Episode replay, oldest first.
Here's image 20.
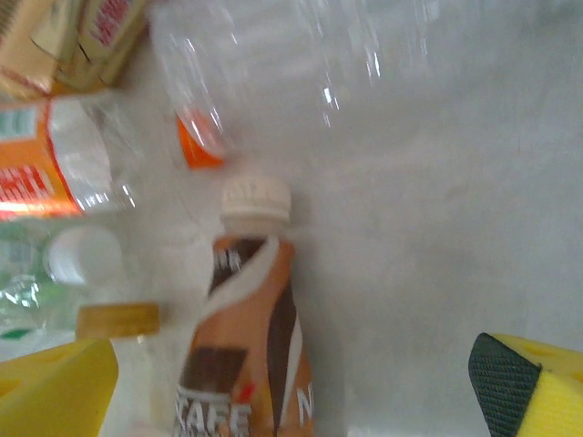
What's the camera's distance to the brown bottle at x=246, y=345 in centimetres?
13.6
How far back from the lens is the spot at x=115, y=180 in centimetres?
17.0
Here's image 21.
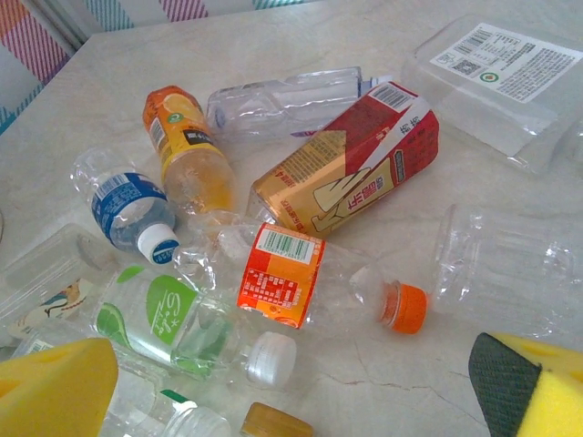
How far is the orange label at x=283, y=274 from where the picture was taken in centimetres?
20.7
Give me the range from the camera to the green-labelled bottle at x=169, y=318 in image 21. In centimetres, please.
23.1
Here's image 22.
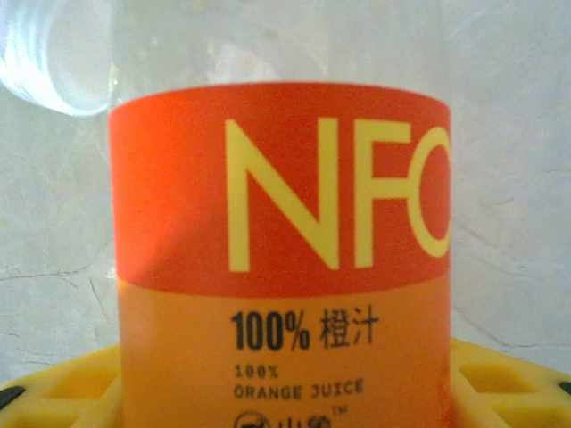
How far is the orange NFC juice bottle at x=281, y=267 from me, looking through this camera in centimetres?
4.7
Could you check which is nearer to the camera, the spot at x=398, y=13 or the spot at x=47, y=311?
spot at x=398, y=13
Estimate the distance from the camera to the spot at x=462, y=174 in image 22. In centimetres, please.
11.5
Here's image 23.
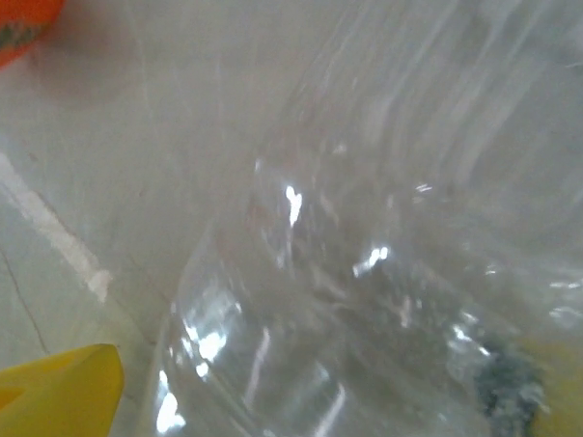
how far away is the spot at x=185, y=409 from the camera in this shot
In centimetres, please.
10.1
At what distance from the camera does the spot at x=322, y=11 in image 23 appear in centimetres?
9.0
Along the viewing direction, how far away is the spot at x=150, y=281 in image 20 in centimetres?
21.3
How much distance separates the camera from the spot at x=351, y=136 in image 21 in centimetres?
25.7
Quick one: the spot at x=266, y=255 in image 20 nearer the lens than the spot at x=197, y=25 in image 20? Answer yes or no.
Yes
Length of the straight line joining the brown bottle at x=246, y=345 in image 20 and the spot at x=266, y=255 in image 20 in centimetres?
3.8
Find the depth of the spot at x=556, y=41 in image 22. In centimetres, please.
10.9
